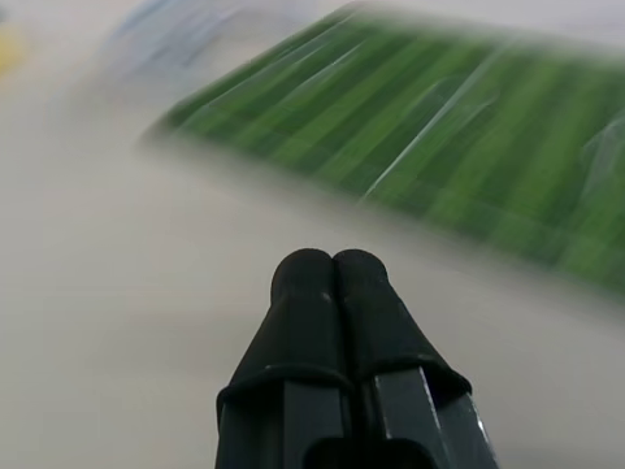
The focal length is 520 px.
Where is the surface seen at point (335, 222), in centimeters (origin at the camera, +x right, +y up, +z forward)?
(0.9, 0.4, 20.1)

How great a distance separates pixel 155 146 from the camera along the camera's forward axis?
255 millimetres

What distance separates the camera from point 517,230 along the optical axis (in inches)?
7.51

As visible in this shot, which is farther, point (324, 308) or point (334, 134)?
point (334, 134)

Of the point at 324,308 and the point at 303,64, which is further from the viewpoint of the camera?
the point at 303,64

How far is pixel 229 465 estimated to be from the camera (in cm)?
5.7

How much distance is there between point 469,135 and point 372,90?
0.219 ft

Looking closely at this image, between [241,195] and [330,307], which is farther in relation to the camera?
[241,195]

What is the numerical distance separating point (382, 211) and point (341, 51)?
161 mm

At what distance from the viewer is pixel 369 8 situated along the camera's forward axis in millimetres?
383

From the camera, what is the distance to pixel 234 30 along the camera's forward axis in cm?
36.2

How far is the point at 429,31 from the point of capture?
13.52 inches

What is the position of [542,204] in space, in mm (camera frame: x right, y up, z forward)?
(88, 11, 200)

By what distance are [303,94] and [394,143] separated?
2.80 inches

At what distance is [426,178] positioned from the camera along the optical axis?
0.717 feet

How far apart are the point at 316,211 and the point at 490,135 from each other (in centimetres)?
9.4

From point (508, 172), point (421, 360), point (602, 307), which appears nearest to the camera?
point (421, 360)

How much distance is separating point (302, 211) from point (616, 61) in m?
0.21

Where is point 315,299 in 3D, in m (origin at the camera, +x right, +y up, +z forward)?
(0.000, -0.010, 0.076)

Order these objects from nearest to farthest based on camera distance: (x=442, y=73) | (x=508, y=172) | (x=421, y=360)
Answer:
(x=421, y=360), (x=508, y=172), (x=442, y=73)

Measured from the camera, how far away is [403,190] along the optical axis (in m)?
0.21

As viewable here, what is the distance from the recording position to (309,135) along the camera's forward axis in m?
0.25

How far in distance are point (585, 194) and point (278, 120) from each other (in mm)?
146
